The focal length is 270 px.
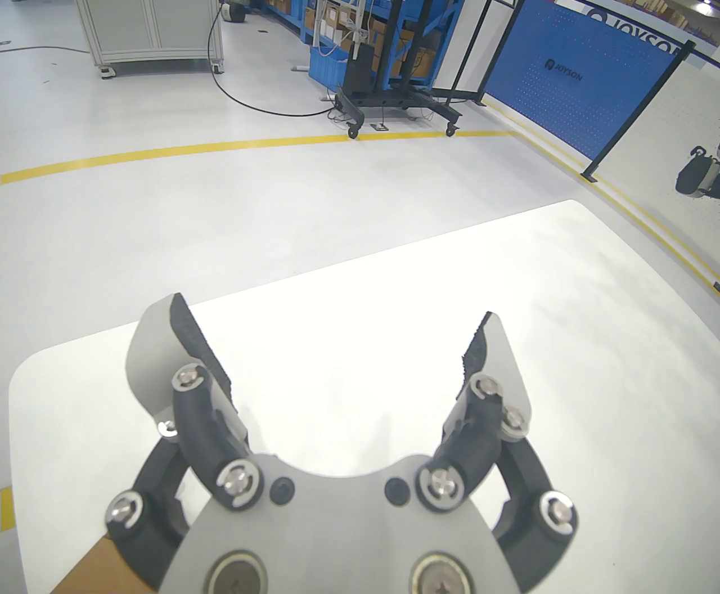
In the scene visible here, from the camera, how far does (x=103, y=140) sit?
135.2cm

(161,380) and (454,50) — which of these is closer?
(161,380)

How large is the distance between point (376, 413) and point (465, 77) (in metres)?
3.81

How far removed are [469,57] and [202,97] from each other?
8.749 ft

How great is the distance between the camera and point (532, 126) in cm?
266.8

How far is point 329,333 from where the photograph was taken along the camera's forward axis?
0.951 feet

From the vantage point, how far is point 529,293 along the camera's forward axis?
39.7 cm

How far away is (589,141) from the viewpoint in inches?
89.90

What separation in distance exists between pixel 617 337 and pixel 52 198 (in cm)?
189.1

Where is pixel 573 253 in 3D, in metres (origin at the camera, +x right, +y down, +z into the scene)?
(0.430, -0.091, 0.485)

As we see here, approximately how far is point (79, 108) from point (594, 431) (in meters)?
2.65

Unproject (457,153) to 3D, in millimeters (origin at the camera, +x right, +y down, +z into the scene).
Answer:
(888, -1161, 2067)

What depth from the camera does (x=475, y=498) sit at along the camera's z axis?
9.13 inches

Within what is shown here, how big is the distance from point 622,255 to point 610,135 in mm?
2721

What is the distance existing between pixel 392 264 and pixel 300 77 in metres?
2.97

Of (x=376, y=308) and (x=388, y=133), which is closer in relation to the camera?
(x=376, y=308)

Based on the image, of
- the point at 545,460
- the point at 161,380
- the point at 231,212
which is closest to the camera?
the point at 161,380

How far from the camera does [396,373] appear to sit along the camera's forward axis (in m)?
0.28

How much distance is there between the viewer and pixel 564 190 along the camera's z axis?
2112 millimetres

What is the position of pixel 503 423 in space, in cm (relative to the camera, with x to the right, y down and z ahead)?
(5.0, 3.8, 8.1)

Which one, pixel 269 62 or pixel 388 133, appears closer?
pixel 388 133

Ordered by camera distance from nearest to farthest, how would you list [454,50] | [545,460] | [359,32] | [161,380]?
[161,380]
[545,460]
[359,32]
[454,50]

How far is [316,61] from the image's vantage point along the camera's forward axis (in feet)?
7.76
